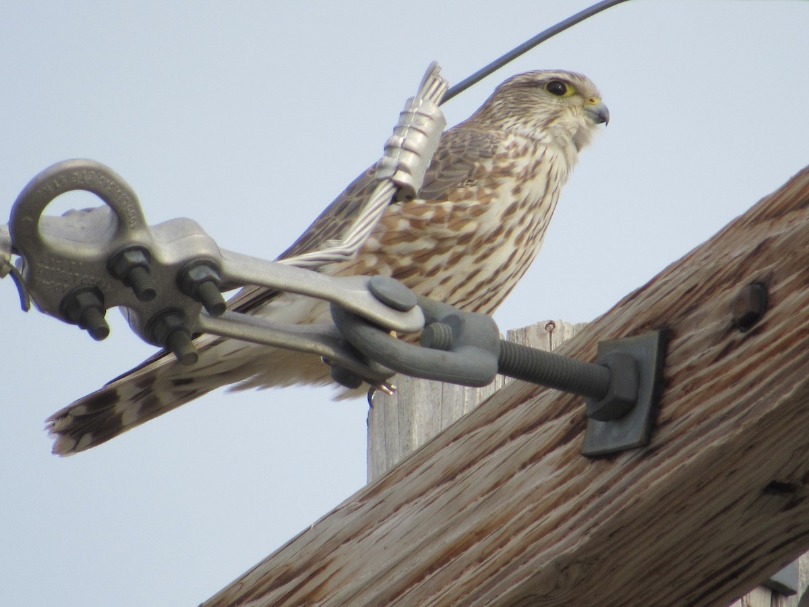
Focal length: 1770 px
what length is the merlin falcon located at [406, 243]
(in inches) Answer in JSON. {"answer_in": 10.6}
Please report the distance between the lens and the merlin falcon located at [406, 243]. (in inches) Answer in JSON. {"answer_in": 28.1}
